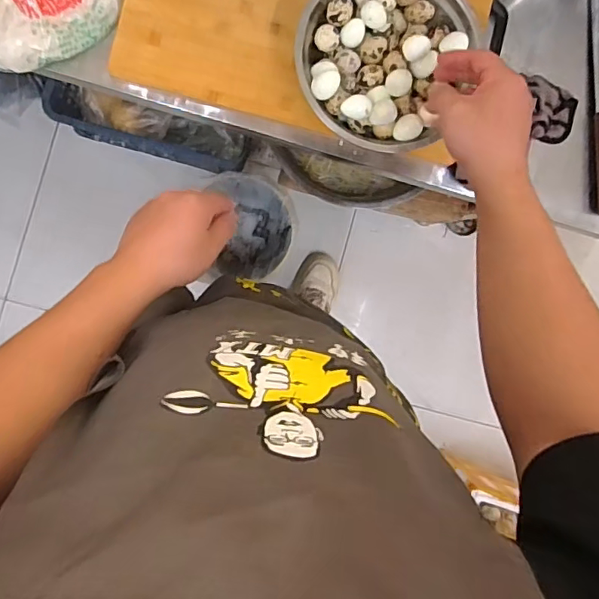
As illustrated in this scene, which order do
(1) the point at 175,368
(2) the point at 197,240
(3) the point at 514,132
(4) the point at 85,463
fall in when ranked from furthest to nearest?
(2) the point at 197,240, (3) the point at 514,132, (1) the point at 175,368, (4) the point at 85,463

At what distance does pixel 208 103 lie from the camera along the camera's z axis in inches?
21.46

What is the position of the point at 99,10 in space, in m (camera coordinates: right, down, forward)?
(-0.210, -0.304, 0.515)

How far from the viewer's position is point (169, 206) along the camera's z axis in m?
0.437

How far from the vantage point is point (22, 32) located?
501 mm

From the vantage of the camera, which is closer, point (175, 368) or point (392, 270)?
point (175, 368)

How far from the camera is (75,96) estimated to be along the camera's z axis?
1.027 meters

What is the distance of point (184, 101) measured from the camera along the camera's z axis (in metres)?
0.560

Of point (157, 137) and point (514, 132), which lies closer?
point (514, 132)

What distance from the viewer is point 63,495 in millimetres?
254

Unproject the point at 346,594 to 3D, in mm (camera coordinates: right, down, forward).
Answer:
(17, 108, 209)

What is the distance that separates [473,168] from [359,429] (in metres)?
0.228

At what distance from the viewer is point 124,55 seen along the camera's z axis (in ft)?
1.720

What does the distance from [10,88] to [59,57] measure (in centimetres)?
46.1

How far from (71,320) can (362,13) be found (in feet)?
1.291

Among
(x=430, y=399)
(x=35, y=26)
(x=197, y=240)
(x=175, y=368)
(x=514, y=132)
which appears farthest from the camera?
(x=430, y=399)

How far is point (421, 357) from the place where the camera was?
4.439 feet

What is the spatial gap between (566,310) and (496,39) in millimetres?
387

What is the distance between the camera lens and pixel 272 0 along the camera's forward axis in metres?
0.537

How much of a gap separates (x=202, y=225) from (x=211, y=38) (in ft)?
0.752

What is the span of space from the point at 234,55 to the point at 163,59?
7.6cm

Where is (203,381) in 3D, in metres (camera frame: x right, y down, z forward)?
(-0.060, 0.049, 0.334)
